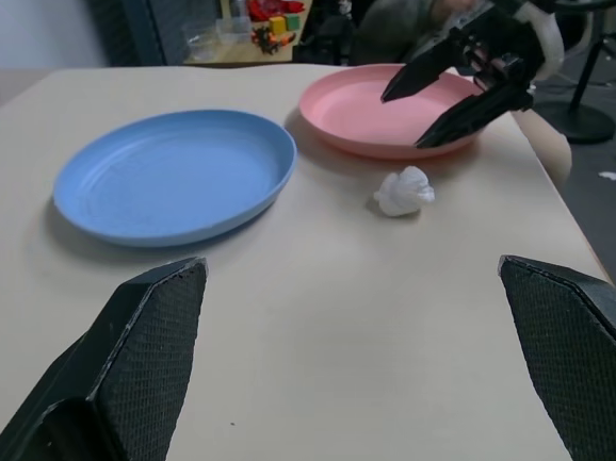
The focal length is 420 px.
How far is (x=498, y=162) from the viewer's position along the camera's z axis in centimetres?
37.2

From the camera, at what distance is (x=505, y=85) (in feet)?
0.99

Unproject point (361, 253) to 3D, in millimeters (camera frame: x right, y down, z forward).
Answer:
(37, 16, 287)

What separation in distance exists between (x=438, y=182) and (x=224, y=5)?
1.14m

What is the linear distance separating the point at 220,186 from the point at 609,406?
313 mm

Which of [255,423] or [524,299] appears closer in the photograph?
[524,299]

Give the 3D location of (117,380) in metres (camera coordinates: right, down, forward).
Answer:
(-0.028, 0.022, 0.061)

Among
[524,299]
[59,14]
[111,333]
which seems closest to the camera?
[111,333]

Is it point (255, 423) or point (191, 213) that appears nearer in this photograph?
point (255, 423)

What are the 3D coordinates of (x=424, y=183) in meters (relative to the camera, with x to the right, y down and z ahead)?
(0.084, -0.034, 0.301)

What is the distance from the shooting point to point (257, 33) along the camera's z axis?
1.11m

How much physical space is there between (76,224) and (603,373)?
0.30m

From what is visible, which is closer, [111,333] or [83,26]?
[111,333]

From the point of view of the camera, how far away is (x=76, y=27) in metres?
0.97

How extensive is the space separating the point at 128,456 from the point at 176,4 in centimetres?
115.8

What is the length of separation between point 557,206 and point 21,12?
99.1cm

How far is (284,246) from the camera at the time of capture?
29.5cm

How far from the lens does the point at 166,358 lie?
0.251 ft

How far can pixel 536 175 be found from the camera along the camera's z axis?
35.6 centimetres

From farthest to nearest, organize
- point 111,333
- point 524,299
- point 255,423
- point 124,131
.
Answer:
point 124,131 → point 255,423 → point 524,299 → point 111,333

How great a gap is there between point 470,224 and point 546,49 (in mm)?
132

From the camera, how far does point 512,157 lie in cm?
37.8

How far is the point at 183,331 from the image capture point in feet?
0.28
